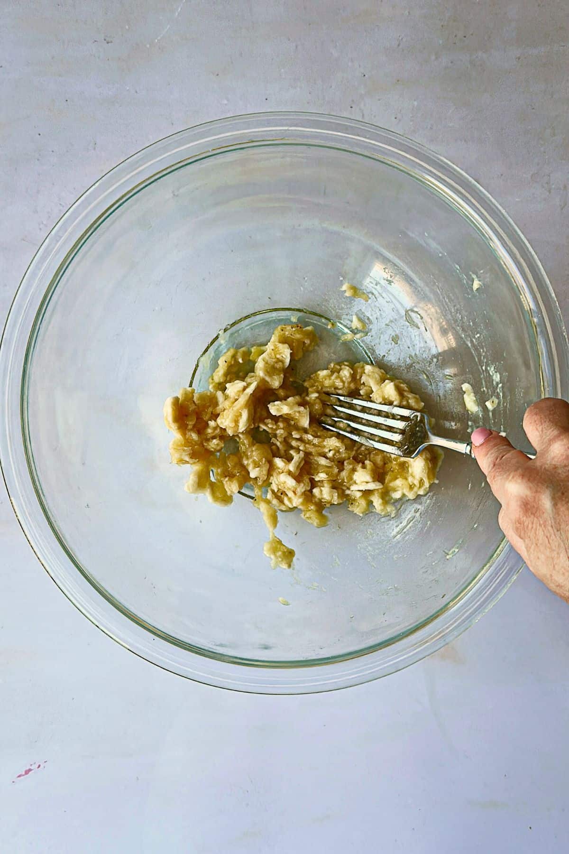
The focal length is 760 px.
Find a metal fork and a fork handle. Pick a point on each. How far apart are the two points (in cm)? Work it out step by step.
Metal fork: pixel (388, 427), depth ≈ 35.5 cm
Fork handle: pixel (464, 446), depth ≈ 32.9 cm
Gap in the image plane ≈ 3.1 cm
Depth gap = 35.5 − 32.9 = 2.6 cm
Distance = √(gap in the image plane² + depth gap²) = √(3.1² + 2.6²) = 4.0 cm
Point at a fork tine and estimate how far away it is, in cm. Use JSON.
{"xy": [375, 405], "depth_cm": 35.6}
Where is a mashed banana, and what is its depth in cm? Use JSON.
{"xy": [289, 436], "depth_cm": 36.6}
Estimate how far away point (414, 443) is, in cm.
34.9
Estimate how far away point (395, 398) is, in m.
0.36
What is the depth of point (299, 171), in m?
0.36
